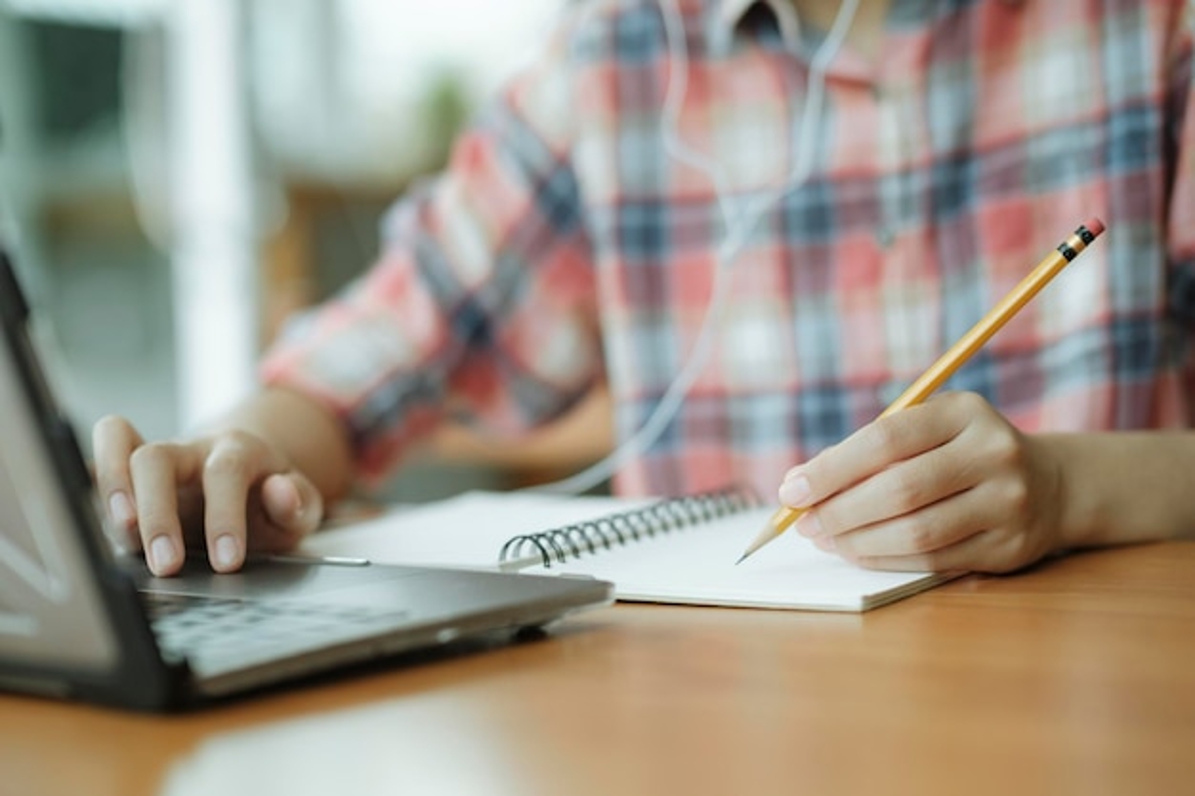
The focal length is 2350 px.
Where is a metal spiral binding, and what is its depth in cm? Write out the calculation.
Pixel: (627, 525)
Endpoints: (499, 558), (754, 495)
Size in pixels = sqrt((754 - 499)**2 + (558 - 495)**2) = 263 px
True size ~ 10.9 cm
Depth = focal length * true size / size in pixels = 2350 * 10.9 / 263 = 97.4 cm
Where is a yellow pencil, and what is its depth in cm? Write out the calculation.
Pixel: (959, 352)
Endpoints: (737, 562), (1100, 222)
Size in pixels = sqrt((1100 - 737)**2 + (562 - 222)**2) = 497 px
True size ~ 18.9 cm
Depth = focal length * true size / size in pixels = 2350 * 18.9 / 497 = 89.4 cm
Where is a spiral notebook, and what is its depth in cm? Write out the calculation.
Pixel: (627, 548)
Endpoints: (317, 537), (947, 577)
Size in pixels = sqrt((947 - 317)**2 + (577 - 537)**2) = 631 px
True size ~ 25.5 cm
Depth = focal length * true size / size in pixels = 2350 * 25.5 / 631 = 95.0 cm
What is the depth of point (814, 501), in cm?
87.6
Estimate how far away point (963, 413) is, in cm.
89.9
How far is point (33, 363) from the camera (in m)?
0.663
